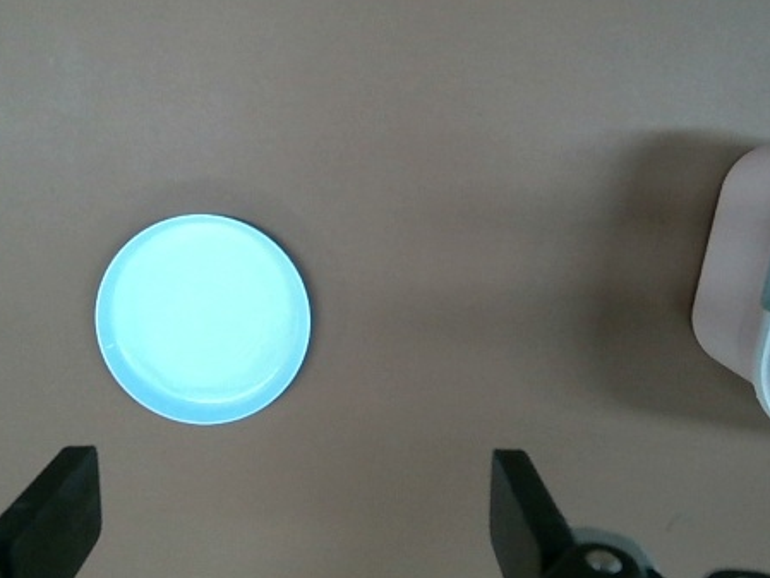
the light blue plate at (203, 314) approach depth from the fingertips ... 424 millimeters
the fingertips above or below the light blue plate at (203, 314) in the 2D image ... below
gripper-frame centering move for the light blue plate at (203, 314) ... left by 109 millimeters, then down by 45 millimeters
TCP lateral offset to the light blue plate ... left by 109 millimeters
